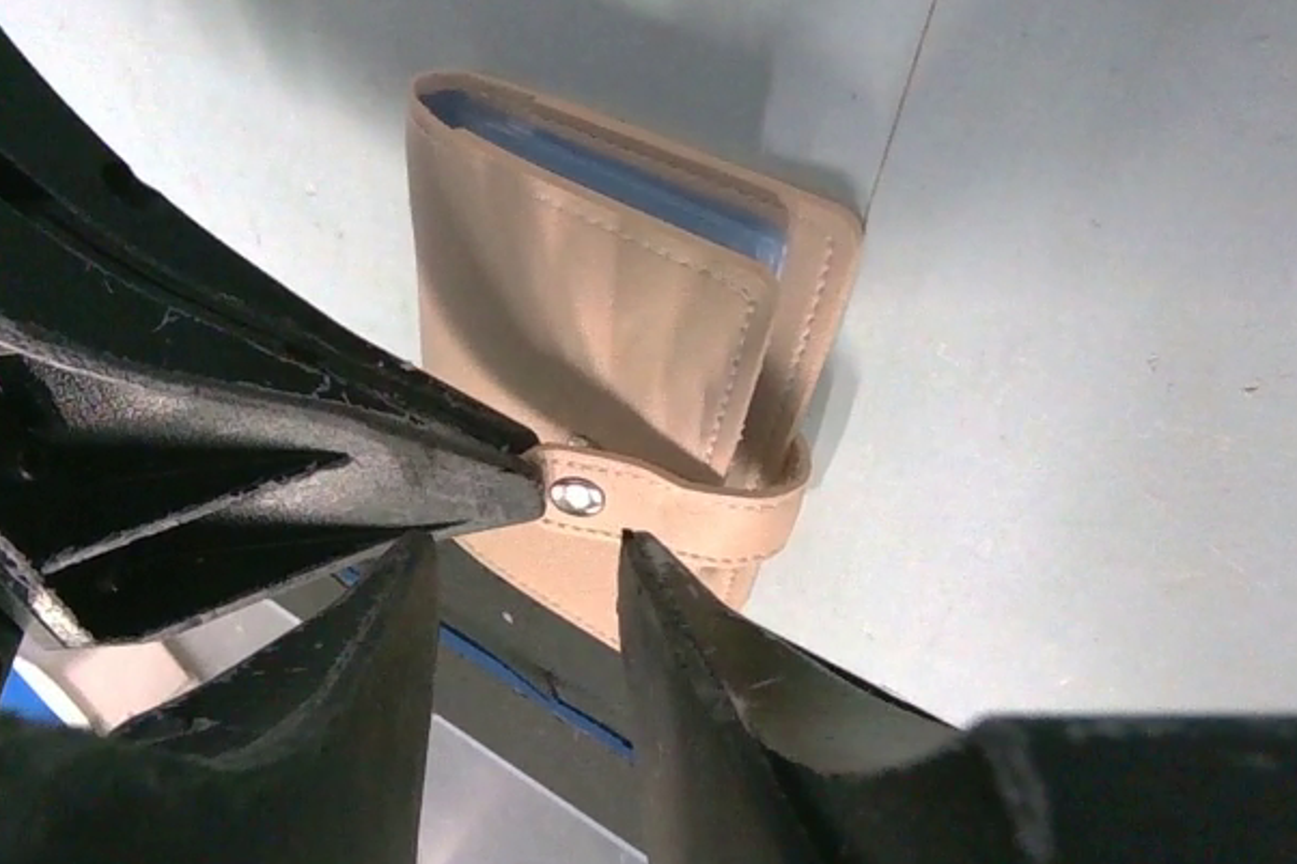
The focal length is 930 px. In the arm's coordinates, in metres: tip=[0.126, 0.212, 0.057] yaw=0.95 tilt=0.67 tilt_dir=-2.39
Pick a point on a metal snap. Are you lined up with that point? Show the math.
Metal snap: pixel (578, 498)
Spot straight below the gripper: (601, 473)
Gap right in the image ≈ -0.003 m
Gap up in the image ≈ -0.007 m
Image right, in the arm's axes = (cos(yaw), sin(yaw)) = (cos(0.95), sin(0.95)) = (0.582, 0.813)
Image up, in the arm's axes = (-sin(yaw), cos(yaw)) = (-0.813, 0.582)
Move = gap right × image right + gap up × image up = -0.003 × (0.582, 0.813) + (-0.007) × (-0.813, 0.582) = (0.004, -0.007) m
Goal = tip + move = (0.126, 0.212) + (0.004, -0.007) = (0.130, 0.205) m
Length of the move = √(0.004² + (-0.007)²) = 0.008 m
Lined up (within 0.02 m)? 0.008 < 0.02, so yes
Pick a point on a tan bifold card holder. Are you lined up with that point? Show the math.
Tan bifold card holder: pixel (634, 272)
Spot straight below the gripper: (601, 473)
Gap right in the image ≈ -0.004 m
Gap up in the image ≈ 0.033 m
Image right, in the arm's axes = (cos(yaw), sin(yaw)) = (cos(0.95), sin(0.95)) = (0.582, 0.813)
Image up, in the arm's axes = (-sin(yaw), cos(yaw)) = (-0.813, 0.582)
Move = gap right × image right + gap up × image up = -0.004 × (0.582, 0.813) + 0.033 × (-0.813, 0.582) = (-0.029, 0.016) m
Goal = tip + move = (0.126, 0.212) + (-0.029, 0.016) = (0.097, 0.228) m
Length of the move = √((-0.029)² + 0.016²) = 0.033 m
Lined up (within 0.02 m)? 0.033 ≥ 0.02, so no
